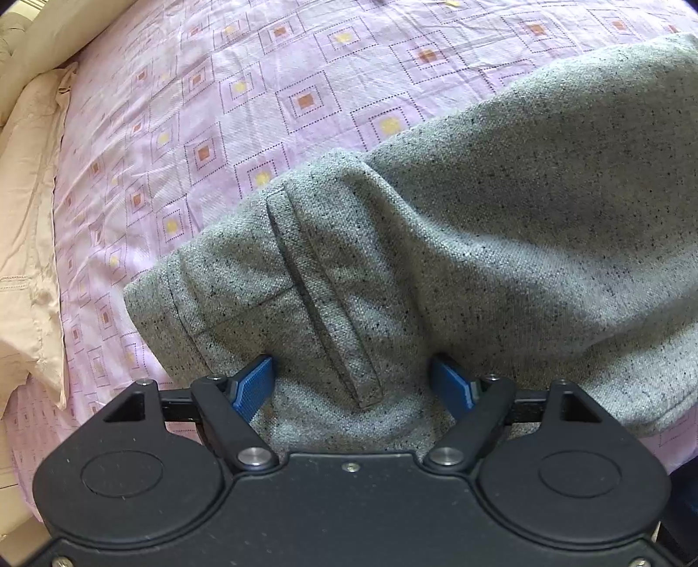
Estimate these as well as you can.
How far is point [268, 178] from me, looking through this camera? Roughly is fine. Answer: 19 cm from the camera.
Please determine how far apart point [379, 267] and point [268, 178] are. Roughly is fine. Answer: It's about 10 cm.
Is point [339, 17] located more distant from the camera compared to point [75, 274]? Answer: No.
Please tell me the depth of point [363, 45] as seen from the camera. Roughly is fine. Answer: The depth is 17 cm.
Please tell me the depth of point [274, 143] as seen from the camera. Roughly is fine. Answer: It's 19 cm away.
How far does point [379, 267] lie from the point of view of this shot? Roughly is fine. Answer: About 13 cm.
Tell me the distance from the viewpoint to point [296, 190]. Roughly is fine. Answer: Maybe 14 cm.
